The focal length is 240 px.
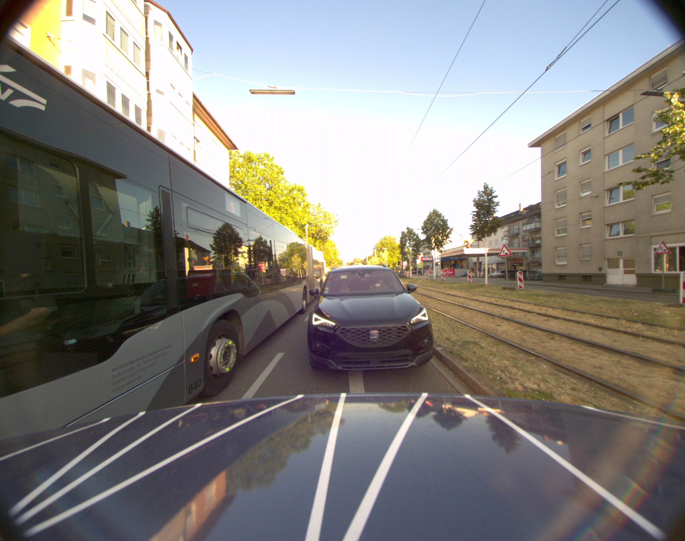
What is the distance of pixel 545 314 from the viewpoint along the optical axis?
826 centimetres

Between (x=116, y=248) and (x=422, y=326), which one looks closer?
(x=116, y=248)

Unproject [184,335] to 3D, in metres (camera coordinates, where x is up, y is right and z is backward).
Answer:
(-0.63, -1.60, -2.42)

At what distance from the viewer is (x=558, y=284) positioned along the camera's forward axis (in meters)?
21.7

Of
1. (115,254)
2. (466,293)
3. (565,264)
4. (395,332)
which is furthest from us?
(565,264)

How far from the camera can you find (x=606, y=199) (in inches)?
744

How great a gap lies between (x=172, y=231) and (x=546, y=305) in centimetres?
1285

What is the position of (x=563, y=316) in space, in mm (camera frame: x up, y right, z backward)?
(-1433, 7239, -7931)

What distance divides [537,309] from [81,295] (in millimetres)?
12020

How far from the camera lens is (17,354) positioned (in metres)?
1.31

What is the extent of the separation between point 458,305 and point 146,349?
1090 centimetres

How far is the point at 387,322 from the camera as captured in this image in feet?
10.7

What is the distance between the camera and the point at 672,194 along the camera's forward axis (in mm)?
14941

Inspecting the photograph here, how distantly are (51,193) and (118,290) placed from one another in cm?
81

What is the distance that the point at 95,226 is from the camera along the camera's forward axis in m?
1.69

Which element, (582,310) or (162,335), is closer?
(162,335)

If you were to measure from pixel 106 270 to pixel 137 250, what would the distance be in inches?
10.2

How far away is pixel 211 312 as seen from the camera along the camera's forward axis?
286 cm

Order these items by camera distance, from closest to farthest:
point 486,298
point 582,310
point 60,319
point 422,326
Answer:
1. point 60,319
2. point 422,326
3. point 582,310
4. point 486,298

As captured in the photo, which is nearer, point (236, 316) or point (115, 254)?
point (115, 254)

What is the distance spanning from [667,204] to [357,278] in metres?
23.4

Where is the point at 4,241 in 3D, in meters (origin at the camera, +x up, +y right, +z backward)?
(0.15, -1.64, -1.16)

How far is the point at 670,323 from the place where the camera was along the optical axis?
643 cm
